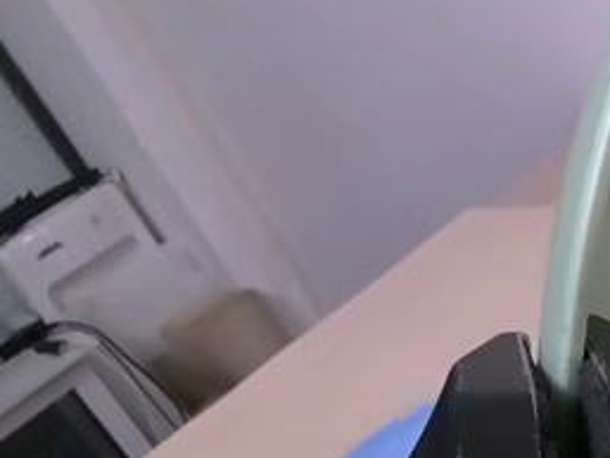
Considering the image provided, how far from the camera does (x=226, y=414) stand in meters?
0.784

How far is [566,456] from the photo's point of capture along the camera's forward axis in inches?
3.12

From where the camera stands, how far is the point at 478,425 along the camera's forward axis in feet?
0.231

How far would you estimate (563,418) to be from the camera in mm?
80

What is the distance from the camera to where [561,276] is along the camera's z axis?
3.20 inches

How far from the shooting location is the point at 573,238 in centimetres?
8.1

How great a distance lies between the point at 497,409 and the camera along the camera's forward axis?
2.82 inches

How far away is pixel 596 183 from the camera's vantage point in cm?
8.0

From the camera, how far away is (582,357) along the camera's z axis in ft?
0.264

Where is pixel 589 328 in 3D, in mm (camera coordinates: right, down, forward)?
(26, 9, 82)
